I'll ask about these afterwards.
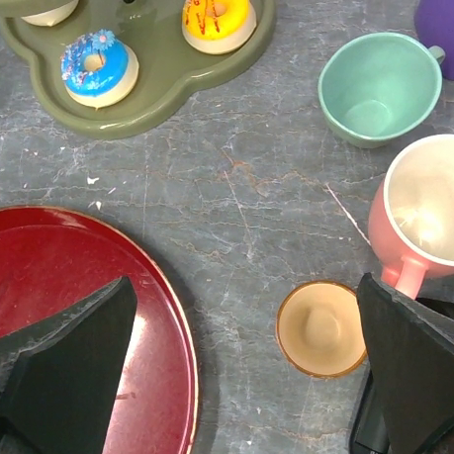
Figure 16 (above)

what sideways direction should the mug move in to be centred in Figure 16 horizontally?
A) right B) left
B)
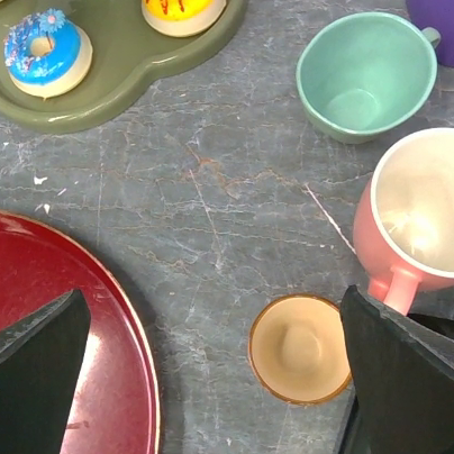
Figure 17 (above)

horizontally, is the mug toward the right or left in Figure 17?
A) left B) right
B)
